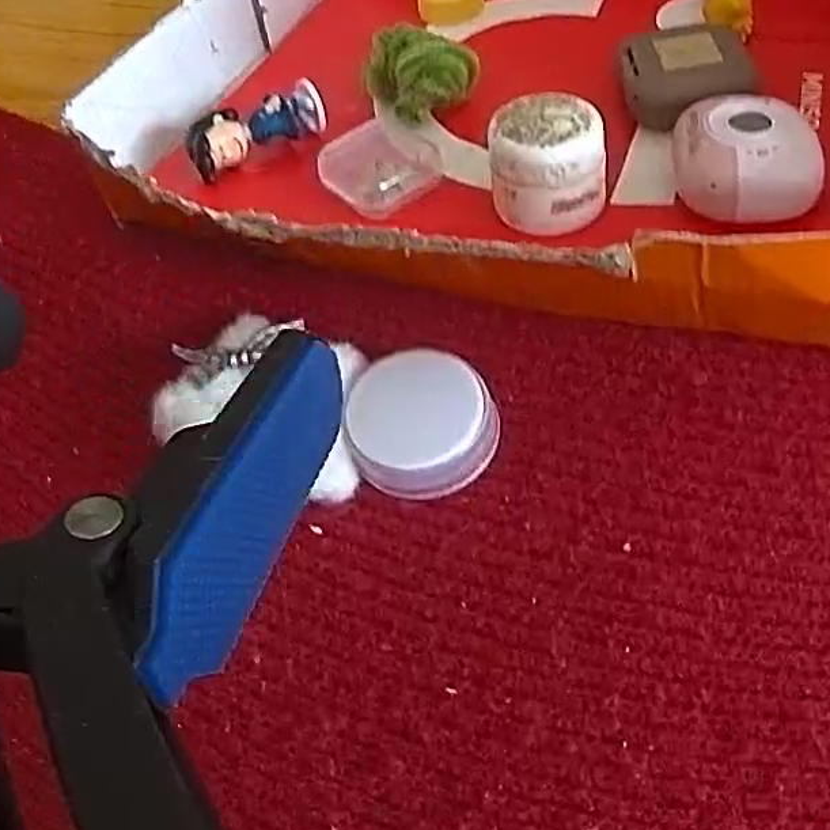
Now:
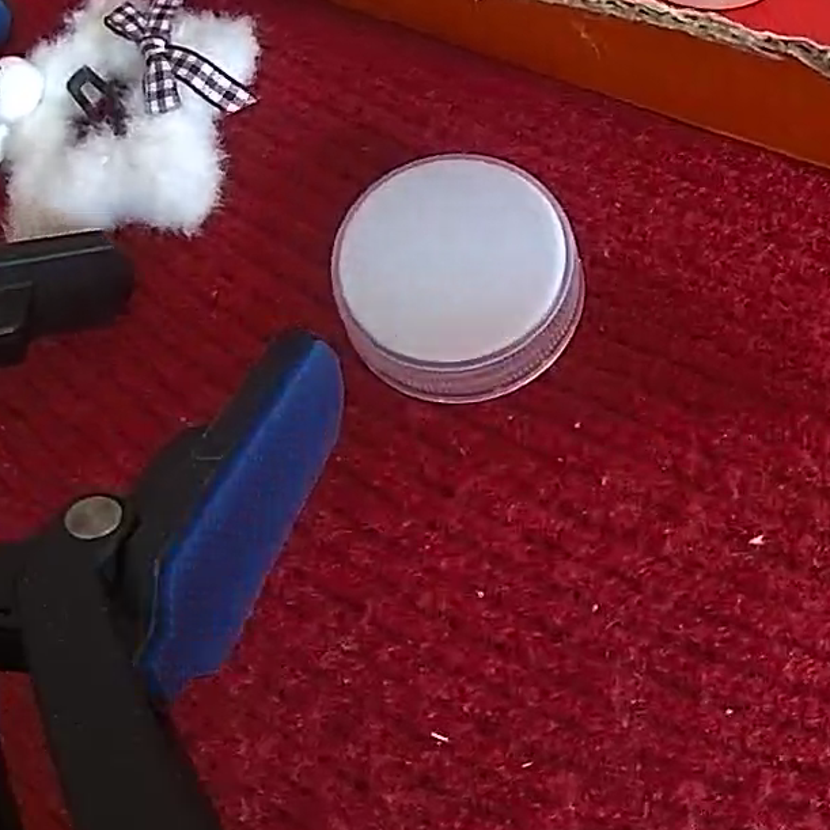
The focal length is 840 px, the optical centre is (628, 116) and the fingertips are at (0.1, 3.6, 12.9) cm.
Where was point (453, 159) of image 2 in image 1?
[406, 352]
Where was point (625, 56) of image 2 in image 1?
[499, 277]
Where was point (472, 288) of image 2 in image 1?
[428, 423]
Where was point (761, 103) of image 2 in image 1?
[588, 291]
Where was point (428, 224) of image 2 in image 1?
[395, 391]
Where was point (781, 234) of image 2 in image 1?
[619, 368]
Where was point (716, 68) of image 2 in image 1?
[554, 275]
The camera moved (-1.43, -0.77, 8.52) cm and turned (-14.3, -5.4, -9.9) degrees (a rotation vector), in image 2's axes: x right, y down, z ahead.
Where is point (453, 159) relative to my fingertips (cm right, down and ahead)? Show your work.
In image 1: (406, 352)
Lens distortion: too large to triangulate
Estimated depth ≈ 13.5 cm
Right of the camera = (x − centre x) × depth ÷ focal length = (453 − 628) × 13.5 ÷ 840 = -2.8 cm
Down from the camera = (y − centre y) × depth ÷ focal length = (159 − 116) × 13.5 ÷ 840 = 0.7 cm
Offset = (right, down, depth) − fingertips = (-2.8, 0.7, 13.5) − (0.1, 3.6, 12.9) = (-2.9, -2.9, 0.6) cm
Between the fingers? no
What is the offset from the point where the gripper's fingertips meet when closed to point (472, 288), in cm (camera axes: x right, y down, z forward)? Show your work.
In image 1: (428, 423)
Lens distortion: too large to triangulate
Estimated depth ≈ 12.1 cm
Right of the camera = (x − centre x) × depth ÷ focal length = (472 − 628) × 12.1 ÷ 840 = -2.2 cm
Down from the camera = (y − centre y) × depth ÷ focal length = (288 − 116) × 12.1 ÷ 840 = 2.5 cm
Offset = (right, down, depth) − fingertips = (-2.2, 2.5, 12.1) − (0.1, 3.6, 12.9) = (-2.3, -1.1, -0.8) cm
Between the fingers? maybe
